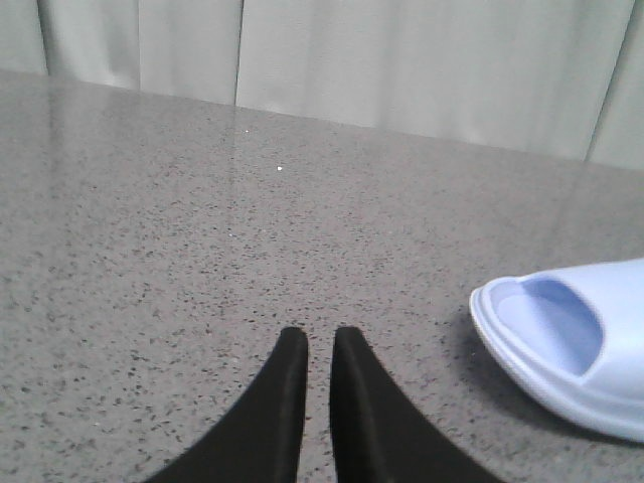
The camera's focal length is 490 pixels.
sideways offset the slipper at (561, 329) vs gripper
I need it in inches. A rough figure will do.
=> 5 in to the right
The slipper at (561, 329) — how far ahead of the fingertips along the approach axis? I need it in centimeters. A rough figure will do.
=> 11 cm
